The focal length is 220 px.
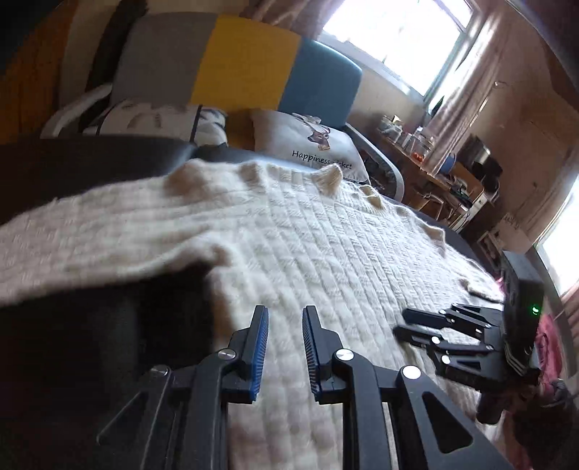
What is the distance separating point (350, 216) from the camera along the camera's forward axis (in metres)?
0.30

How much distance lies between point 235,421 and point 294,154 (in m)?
0.78

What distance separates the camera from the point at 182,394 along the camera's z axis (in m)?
0.06

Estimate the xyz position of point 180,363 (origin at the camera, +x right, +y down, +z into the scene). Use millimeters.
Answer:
(-70, 75, 123)

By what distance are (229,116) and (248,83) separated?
0.17 m

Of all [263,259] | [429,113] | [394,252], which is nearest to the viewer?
[263,259]

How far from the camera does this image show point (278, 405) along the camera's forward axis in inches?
4.56

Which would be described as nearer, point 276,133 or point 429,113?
point 276,133

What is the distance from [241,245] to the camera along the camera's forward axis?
0.19 metres

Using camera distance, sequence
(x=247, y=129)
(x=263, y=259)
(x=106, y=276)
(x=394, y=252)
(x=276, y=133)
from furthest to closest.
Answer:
(x=247, y=129) → (x=276, y=133) → (x=394, y=252) → (x=263, y=259) → (x=106, y=276)

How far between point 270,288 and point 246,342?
0.09 metres

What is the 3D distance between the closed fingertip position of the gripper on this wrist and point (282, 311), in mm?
35

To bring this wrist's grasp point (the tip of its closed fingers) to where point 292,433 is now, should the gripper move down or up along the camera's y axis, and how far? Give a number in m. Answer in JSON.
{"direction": "down", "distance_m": 0.079}

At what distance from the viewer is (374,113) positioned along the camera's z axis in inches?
47.39

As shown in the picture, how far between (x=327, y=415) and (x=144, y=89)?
41.44 inches

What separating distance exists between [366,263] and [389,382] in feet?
0.64

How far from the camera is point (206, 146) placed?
1.048 ft

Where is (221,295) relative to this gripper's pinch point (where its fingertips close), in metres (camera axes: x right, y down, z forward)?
(-0.042, -0.005, 0.014)

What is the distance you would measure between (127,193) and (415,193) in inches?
56.34

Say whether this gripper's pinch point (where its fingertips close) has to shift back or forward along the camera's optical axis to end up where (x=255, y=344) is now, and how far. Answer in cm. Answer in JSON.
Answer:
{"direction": "back", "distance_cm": 4.5}

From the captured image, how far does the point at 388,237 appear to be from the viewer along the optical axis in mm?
316

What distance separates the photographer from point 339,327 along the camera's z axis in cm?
17.5

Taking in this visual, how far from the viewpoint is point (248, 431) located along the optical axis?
0.10m

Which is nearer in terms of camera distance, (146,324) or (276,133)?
(146,324)

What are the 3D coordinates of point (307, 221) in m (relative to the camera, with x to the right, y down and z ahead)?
(0.026, -0.034, 0.253)

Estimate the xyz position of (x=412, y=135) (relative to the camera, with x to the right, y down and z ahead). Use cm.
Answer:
(82.3, -75.0, 111.2)

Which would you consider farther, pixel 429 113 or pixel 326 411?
pixel 429 113
